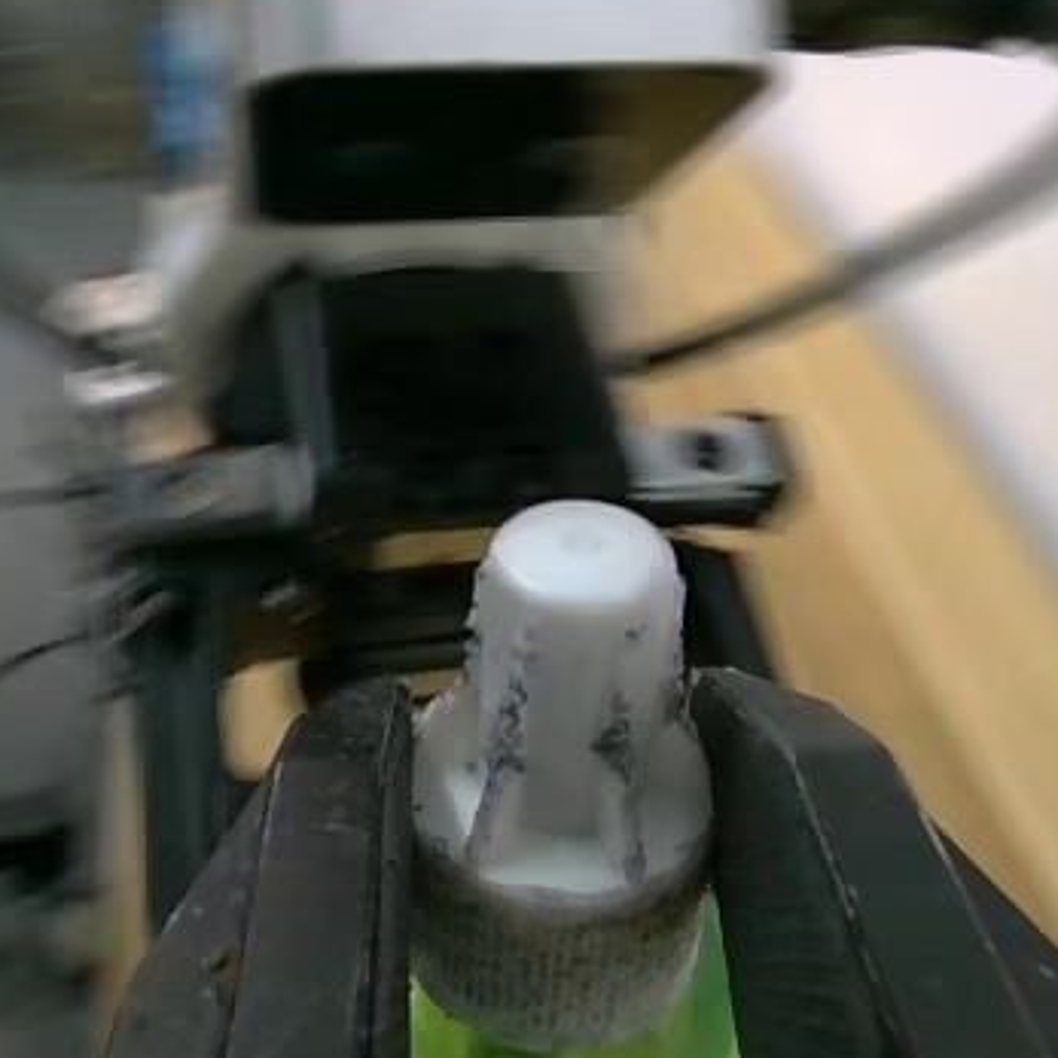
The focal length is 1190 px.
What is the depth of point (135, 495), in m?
0.133
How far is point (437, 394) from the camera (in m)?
0.137
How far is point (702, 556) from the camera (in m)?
0.153
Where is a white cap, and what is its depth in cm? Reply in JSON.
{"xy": [559, 766], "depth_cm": 8.7}
